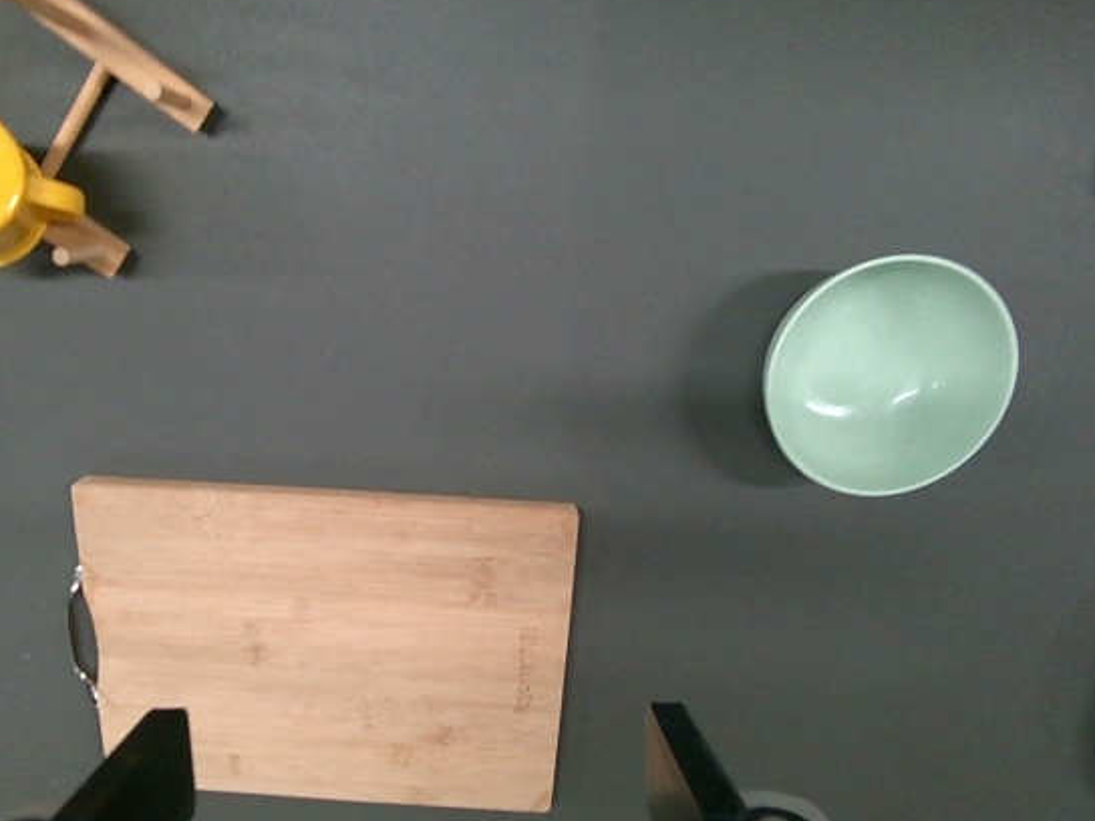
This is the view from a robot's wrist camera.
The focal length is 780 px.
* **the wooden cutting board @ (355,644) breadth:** 32.3 centimetres
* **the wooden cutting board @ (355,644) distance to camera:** 53.1 centimetres
